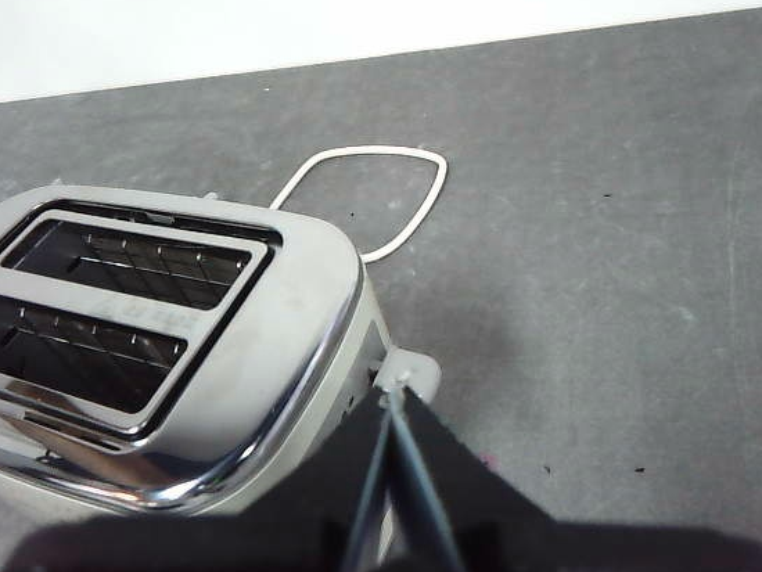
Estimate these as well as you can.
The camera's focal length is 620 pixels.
How far forward until the jaws are level with the button at (408, 369)?
[A] 87mm [B] 139mm [C] 55mm [D] 223mm
[B] 139mm
how far is the button at (408, 369) off the gripper centerline, left or right?
3mm right
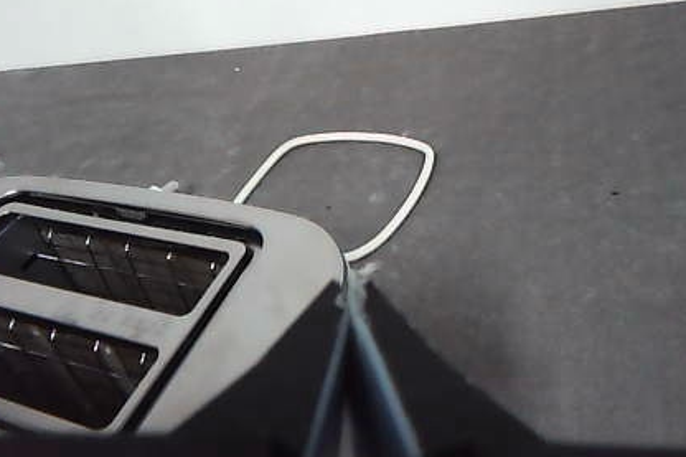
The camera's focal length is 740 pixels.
How far forward until the jaws are level with the toaster at (70, 304)?
[A] 332mm [B] 154mm [C] 226mm [D] 105mm
[B] 154mm
how far is the toaster at (70, 304) off the gripper centerline, left or right?
[A] 123mm right [B] 123mm left
[B] 123mm left
